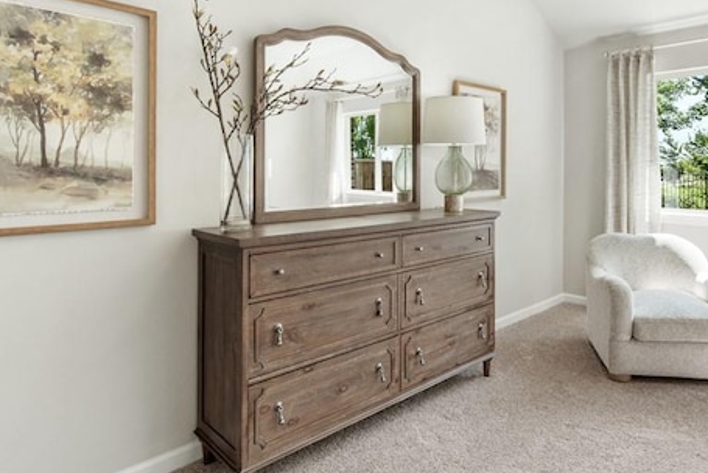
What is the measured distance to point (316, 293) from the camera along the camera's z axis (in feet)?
7.20

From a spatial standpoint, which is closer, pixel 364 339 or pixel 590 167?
pixel 364 339

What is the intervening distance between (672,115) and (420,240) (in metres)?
2.89

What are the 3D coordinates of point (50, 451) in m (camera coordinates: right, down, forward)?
(-1.06, 0.76, 1.97)

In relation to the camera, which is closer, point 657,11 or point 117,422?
point 117,422

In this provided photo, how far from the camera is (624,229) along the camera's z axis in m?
4.22

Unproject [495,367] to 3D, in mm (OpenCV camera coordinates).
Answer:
(903, 834, 3311)

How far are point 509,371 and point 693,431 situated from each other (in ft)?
3.48

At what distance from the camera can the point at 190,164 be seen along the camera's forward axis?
2.25 meters

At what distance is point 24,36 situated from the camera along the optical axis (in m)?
1.80

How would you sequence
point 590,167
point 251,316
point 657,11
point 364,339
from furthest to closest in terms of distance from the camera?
1. point 590,167
2. point 657,11
3. point 364,339
4. point 251,316

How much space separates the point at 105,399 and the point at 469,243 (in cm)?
190

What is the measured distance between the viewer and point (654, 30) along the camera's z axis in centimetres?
404

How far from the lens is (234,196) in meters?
2.36

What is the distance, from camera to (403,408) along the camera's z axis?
2771 mm

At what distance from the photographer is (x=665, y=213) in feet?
13.7

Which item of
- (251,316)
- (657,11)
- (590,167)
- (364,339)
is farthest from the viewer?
(590,167)

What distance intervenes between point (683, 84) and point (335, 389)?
3747mm

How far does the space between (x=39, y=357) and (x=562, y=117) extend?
437 centimetres

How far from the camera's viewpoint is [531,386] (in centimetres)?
302

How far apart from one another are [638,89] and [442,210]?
2200mm

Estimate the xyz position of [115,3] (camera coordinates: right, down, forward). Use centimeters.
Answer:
(-85, -84, 197)

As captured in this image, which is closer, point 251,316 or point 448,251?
point 251,316
